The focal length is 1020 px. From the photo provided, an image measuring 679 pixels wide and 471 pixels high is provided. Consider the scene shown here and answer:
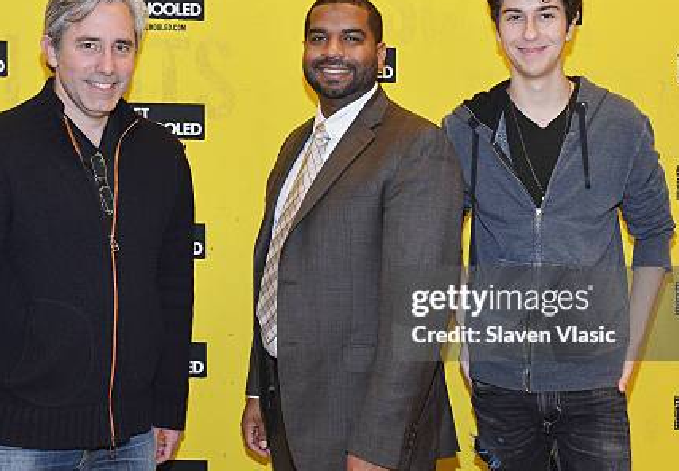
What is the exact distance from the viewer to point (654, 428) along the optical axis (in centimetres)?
345

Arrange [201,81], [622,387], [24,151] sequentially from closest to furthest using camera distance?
[24,151], [622,387], [201,81]

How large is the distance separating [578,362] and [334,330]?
1.76 feet

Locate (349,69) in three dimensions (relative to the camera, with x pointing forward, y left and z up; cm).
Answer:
(231, -2, 38)

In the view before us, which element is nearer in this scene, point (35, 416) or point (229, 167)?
point (35, 416)

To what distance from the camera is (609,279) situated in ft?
7.65

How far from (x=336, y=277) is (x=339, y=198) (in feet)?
0.56

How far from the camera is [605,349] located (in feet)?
7.59

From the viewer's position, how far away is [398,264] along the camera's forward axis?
7.01 ft

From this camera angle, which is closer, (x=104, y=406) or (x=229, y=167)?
(x=104, y=406)

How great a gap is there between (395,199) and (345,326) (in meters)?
0.30

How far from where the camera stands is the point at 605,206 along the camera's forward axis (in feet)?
7.48

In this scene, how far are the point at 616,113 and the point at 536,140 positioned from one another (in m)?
0.19

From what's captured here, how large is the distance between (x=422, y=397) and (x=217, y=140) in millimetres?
1391

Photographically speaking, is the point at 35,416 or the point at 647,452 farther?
the point at 647,452

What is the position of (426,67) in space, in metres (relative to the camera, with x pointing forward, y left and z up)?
(3.33, -0.29, 0.55)

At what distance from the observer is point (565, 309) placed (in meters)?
2.30

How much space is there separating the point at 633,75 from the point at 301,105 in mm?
1097

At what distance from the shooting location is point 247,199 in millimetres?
3304

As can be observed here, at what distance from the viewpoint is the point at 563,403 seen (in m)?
2.24

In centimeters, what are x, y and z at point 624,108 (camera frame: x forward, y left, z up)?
(233, -64, 29)

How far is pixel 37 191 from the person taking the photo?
6.47 feet

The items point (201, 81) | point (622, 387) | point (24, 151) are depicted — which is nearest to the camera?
point (24, 151)
